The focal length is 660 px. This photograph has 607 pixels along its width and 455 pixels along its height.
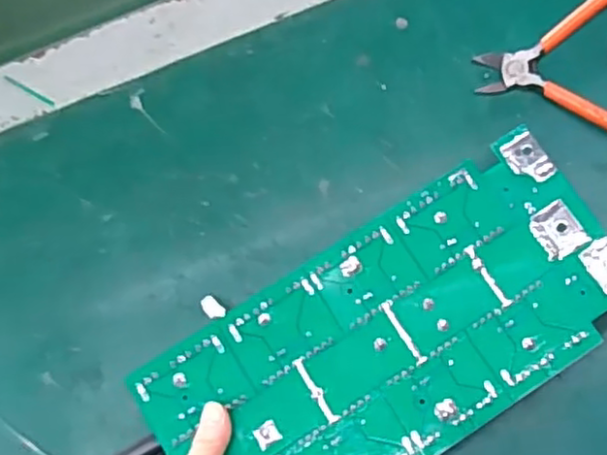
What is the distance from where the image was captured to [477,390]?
1.192ft

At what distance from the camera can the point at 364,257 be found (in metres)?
0.405

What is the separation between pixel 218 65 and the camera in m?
0.504

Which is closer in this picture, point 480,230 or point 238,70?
point 480,230

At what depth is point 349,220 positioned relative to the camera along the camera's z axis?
0.465m

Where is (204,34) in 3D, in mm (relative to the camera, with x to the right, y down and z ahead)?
(-66, -137, 514)

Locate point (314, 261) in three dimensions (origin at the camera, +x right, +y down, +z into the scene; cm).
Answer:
(0.8, 2.1, 41.0)

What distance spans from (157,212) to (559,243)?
0.914 feet

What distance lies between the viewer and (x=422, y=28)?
1.547 feet

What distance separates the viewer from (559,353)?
358mm

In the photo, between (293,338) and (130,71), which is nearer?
(293,338)

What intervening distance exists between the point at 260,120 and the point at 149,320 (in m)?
0.158

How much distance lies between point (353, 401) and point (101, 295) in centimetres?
20.4

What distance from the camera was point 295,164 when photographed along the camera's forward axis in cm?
48.0

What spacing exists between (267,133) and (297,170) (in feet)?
0.112

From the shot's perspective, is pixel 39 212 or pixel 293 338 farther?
pixel 39 212

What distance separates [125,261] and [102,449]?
0.129 metres

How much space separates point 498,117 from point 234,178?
0.189 metres

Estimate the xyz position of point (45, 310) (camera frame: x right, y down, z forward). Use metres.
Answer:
(-0.174, 0.060, 0.502)

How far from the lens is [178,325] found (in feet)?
1.558

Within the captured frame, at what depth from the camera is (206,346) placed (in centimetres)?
40.7
